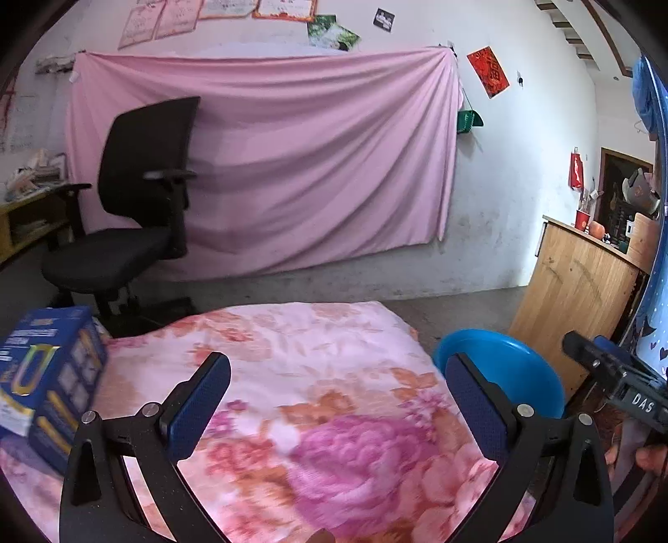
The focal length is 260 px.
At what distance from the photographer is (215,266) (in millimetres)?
995

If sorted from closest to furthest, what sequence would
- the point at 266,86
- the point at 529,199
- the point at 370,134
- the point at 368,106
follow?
the point at 266,86
the point at 368,106
the point at 370,134
the point at 529,199

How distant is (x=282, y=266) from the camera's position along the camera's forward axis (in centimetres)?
109.9

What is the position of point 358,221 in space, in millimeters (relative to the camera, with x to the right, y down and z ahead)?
(101, -269, 1116)

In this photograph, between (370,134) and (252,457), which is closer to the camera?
(252,457)

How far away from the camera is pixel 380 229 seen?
1.155 metres

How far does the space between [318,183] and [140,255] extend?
74.5 cm

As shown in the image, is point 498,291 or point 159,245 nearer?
point 159,245

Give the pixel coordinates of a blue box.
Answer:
[46, 376]

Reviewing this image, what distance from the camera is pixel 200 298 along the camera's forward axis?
3.622 feet

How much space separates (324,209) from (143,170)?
748 millimetres

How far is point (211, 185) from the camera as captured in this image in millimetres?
865

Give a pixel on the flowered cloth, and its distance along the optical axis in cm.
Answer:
[317,376], 27.8 cm

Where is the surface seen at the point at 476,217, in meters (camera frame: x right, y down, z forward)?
(0.892, -0.406, 1.408)

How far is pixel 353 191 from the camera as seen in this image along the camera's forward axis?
3.457 ft

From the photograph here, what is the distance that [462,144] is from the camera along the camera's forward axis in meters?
1.161

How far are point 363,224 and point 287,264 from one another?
1.238 feet

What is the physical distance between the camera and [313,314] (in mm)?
385

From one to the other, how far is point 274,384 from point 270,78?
40.80 inches
